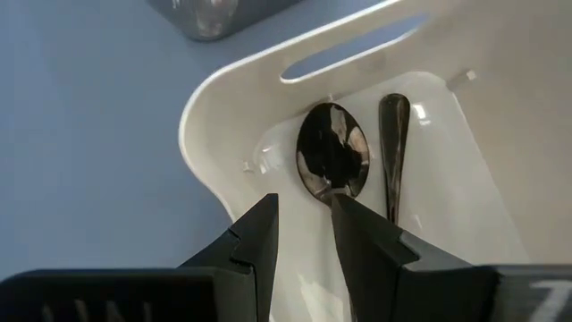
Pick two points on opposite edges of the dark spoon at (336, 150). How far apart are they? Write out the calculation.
Physical size ≈ 3.8 cm
Endpoints: (296, 158), (367, 144)
Size in pixels = √((367 - 296)² + (158 - 144)²) = 72 px
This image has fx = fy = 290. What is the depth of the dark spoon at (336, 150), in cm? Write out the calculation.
Distance = focal length · physical size / size in pixels = 290 · 3.8 / 72 = 15.3 cm
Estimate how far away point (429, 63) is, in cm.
15.6
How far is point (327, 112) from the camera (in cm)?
15.6
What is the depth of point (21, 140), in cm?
18.2
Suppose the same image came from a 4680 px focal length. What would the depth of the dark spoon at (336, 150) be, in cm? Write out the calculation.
Distance = focal length · physical size / size in pixels = 4680 · 3.8 / 72 = 247.0 cm
